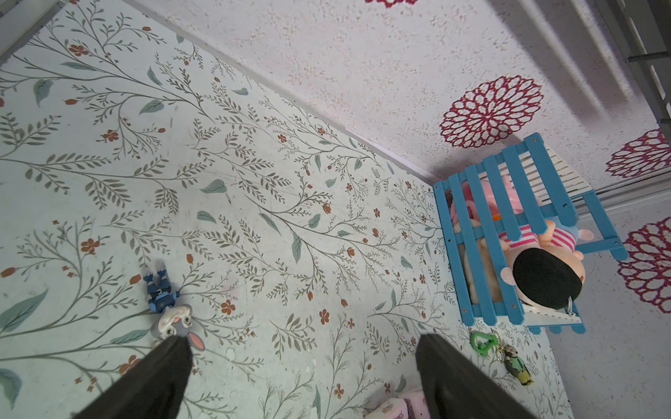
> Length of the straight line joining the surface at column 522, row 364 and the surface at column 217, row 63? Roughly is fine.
~782 mm
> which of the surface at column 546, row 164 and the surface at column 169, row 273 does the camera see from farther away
the surface at column 546, row 164
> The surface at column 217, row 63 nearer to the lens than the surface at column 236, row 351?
no
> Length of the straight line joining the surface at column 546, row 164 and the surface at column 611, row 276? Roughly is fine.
~436 mm
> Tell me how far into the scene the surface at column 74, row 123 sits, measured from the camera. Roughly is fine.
~239 mm
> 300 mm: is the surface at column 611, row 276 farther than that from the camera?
yes
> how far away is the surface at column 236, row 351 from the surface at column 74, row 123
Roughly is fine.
~283 mm
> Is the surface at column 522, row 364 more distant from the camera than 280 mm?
yes
